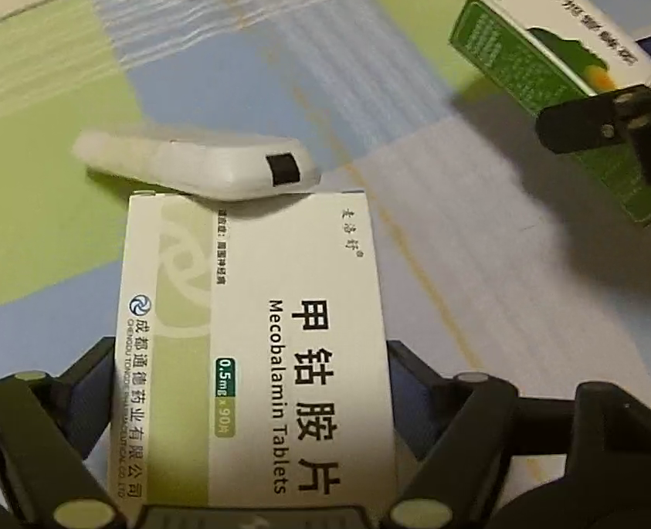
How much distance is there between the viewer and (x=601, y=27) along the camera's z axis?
0.682ft

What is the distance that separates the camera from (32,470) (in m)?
0.07

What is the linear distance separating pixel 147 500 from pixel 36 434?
0.05 metres

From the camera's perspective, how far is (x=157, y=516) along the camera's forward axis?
2.44 inches

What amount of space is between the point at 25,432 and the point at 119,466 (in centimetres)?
4.9

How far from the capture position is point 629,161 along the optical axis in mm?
184

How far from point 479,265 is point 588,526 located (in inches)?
7.39

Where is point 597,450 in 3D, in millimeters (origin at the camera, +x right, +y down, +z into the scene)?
(40, 28, 75)

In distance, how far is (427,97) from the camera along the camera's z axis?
27.4 centimetres

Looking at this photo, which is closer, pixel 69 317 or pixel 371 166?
pixel 69 317

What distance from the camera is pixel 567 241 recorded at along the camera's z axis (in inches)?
9.94

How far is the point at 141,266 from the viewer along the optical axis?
0.14 meters

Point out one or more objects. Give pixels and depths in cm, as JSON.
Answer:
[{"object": "white Mecobalamin tablet box", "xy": [260, 336], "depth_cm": 14.1}]

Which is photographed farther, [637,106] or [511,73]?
[511,73]

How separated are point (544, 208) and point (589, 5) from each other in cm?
9.5

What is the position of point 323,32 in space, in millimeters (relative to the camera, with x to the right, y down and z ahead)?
(1, -120, 283)

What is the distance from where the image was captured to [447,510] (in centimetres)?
6.6

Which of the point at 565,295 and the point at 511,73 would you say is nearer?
the point at 511,73
